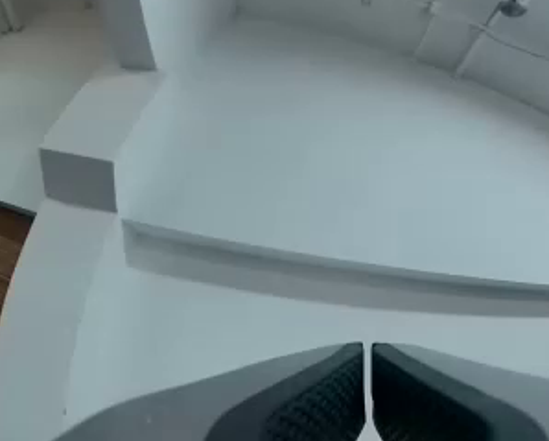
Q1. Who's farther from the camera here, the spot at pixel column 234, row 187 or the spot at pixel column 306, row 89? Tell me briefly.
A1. Looks like the spot at pixel column 306, row 89.

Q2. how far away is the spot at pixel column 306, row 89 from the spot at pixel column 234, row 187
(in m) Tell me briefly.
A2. They're about 0.74 m apart.

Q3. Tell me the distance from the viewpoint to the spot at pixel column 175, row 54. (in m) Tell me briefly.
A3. 1.38 m.

